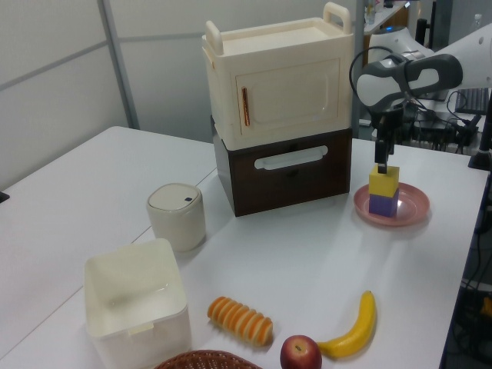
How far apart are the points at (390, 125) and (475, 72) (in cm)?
35.1
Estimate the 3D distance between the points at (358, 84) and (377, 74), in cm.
5.6
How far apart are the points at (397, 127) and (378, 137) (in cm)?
5.4
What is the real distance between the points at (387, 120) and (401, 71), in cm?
24.9
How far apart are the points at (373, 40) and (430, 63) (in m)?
0.24
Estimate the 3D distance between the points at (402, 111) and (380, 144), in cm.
9.3
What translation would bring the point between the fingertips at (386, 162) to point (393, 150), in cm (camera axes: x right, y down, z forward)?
2.4, -3.3, 2.0
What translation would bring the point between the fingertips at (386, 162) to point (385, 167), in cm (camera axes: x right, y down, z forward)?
-1.6, 1.6, -4.8
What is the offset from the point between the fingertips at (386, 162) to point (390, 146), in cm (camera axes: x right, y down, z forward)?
-1.2, -3.6, -7.1
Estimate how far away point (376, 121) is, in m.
1.12
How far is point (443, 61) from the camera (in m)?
0.79
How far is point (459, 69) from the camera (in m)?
0.78
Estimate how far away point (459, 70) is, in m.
0.78
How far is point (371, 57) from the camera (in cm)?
104.0
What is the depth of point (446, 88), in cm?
80.9
